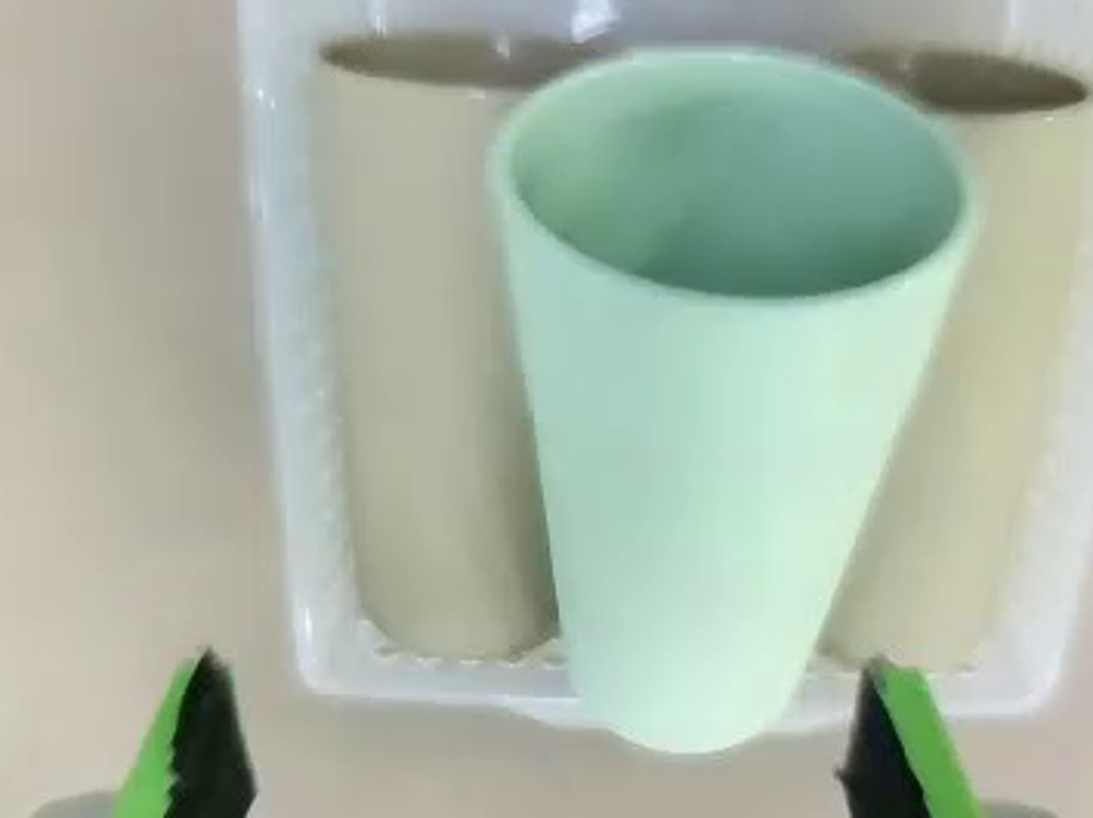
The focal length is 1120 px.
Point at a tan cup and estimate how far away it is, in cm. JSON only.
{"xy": [449, 532], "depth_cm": 28.3}
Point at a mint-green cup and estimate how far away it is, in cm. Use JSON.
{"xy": [736, 229], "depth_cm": 24.2}
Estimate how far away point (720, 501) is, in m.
0.204
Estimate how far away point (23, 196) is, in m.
0.356
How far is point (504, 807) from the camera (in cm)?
37.9
